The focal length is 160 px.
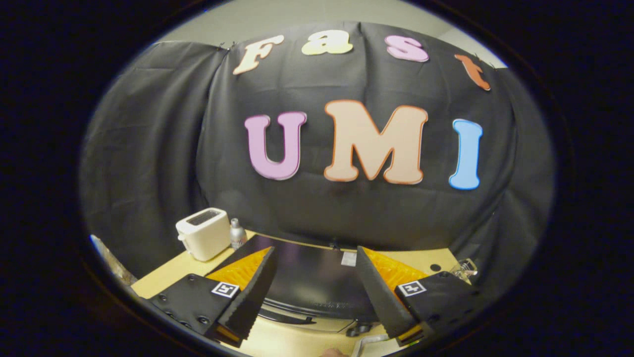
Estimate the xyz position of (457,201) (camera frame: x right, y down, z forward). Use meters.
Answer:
(0.556, 0.077, 0.480)

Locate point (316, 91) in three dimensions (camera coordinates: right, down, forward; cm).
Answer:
(-1.4, -39.1, 50.5)

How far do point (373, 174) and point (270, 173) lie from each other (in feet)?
1.324

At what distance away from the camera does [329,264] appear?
29.8 cm

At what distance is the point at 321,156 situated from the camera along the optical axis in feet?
1.883

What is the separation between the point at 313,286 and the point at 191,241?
17.07 inches

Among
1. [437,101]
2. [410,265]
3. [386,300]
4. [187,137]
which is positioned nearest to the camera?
[386,300]

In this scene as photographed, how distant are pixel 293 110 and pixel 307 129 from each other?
0.354 ft

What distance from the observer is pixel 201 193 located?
767mm

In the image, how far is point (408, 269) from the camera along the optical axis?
0.287 ft

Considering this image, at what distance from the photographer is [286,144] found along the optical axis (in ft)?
1.945

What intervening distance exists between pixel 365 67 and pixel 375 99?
0.165 meters

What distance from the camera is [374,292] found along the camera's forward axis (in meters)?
0.082

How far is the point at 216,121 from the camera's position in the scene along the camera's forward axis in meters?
0.639

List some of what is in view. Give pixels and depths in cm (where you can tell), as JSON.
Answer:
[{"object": "small silver bottle", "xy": [237, 232], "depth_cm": 45.7}, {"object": "black toaster oven", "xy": [317, 285], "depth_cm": 24.0}, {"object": "white slot toaster", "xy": [204, 232], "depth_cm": 42.7}, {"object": "tan table", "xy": [168, 272]}]

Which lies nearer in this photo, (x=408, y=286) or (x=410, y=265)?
(x=408, y=286)

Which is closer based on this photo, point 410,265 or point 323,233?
point 410,265

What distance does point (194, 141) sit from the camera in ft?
2.128
